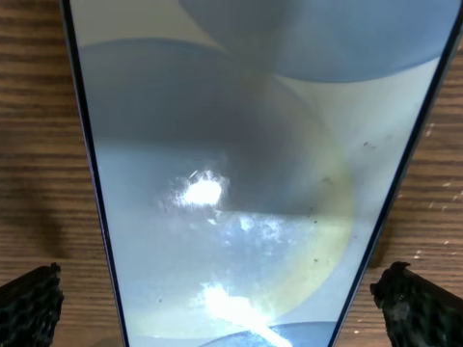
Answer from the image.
Needed: the hand-frame displacement taking the fingertips to the phone. Give it in metres. Count right and up and forward as positive.
0.011, 0.056, 0.002

